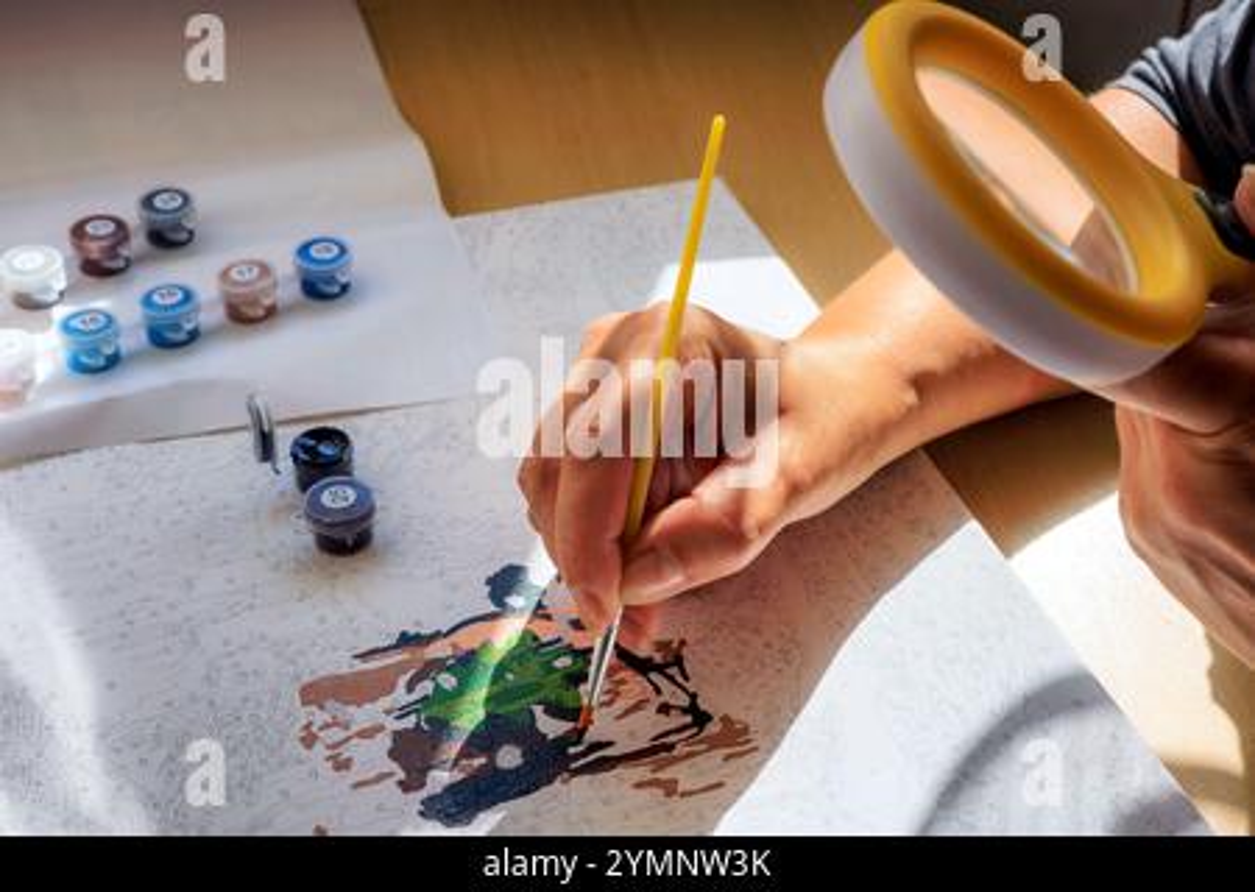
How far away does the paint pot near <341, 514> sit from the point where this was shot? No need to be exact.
approx. 89 cm
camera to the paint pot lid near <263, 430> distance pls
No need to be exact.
approx. 92 cm
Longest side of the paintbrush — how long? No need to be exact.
approx. 20 cm
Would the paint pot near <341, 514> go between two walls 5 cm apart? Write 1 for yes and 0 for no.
1
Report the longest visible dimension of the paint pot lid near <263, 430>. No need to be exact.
approx. 3 cm
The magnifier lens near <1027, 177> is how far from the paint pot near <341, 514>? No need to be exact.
approx. 28 cm
